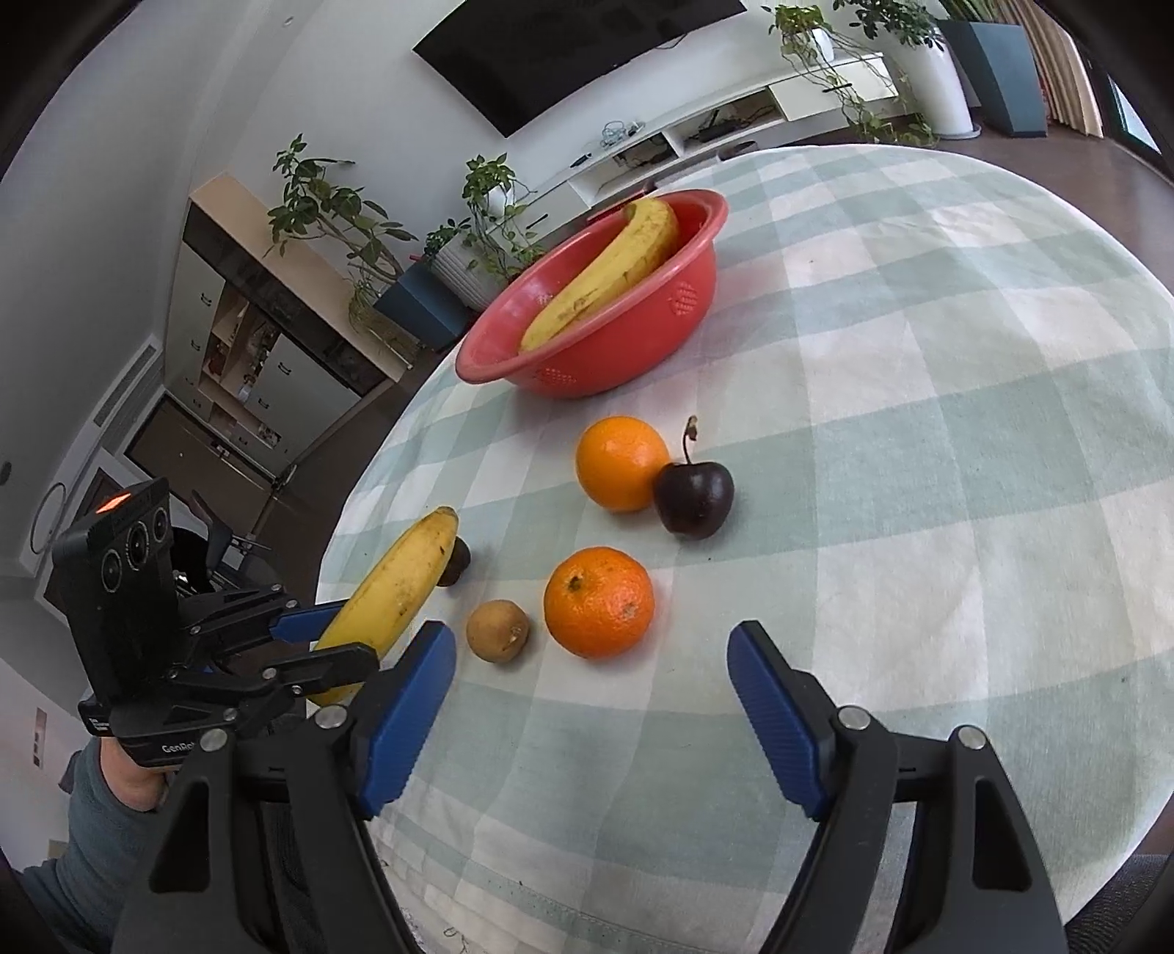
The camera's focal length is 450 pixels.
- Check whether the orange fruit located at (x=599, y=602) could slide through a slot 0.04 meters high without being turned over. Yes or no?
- Yes
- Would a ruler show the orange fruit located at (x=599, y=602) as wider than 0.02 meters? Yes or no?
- Yes
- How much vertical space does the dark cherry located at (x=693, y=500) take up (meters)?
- 0.021 meters
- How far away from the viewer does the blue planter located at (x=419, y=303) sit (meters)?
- 2.250 meters
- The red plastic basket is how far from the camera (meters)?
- 0.207 meters
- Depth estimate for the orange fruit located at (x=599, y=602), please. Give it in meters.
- 0.140 meters
